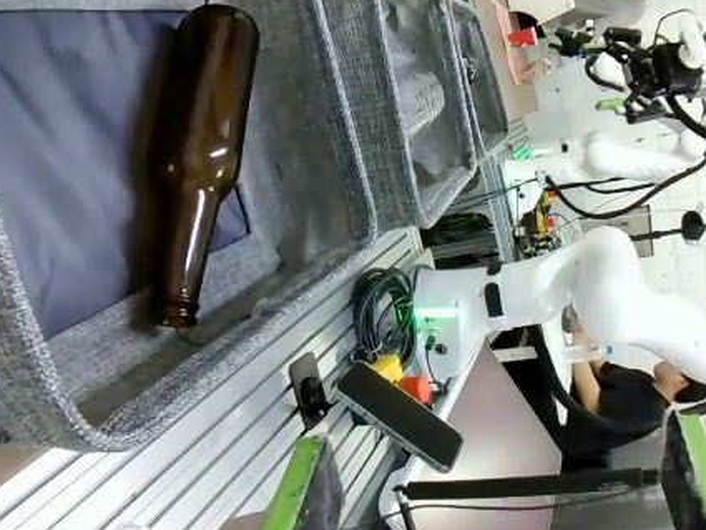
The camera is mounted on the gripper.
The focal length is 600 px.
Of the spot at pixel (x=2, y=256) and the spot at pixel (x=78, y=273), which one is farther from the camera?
the spot at pixel (x=78, y=273)
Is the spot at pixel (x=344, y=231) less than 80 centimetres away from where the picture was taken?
yes
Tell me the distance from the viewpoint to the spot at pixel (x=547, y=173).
approx. 203.6 centimetres
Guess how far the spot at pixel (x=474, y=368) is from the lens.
approx. 116.8 centimetres
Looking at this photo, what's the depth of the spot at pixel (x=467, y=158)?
approx. 70.3 centimetres
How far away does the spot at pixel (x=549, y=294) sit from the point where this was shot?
approx. 93.8 centimetres
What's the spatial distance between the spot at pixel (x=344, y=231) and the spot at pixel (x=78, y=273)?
approx. 19.6 centimetres
